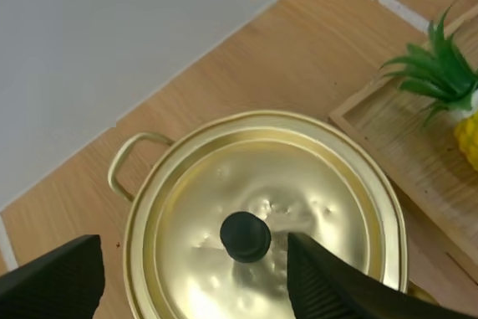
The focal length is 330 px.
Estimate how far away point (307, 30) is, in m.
0.33
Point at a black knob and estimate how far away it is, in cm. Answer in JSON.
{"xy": [244, 234], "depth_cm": 17.3}
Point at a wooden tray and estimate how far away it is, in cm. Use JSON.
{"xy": [422, 161], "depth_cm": 24.9}
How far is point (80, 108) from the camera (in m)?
0.31
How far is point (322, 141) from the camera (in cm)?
20.7
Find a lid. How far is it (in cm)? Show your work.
Position in the image: (209, 309)
Edge pixels: (126, 239), (405, 239)
Size in the image = 405 - 126 = 279 px
Physical size ≈ 17.1 cm
Distance = focal length × physical size / size in the image = 330 × 17.1 / 279 = 20.2 cm
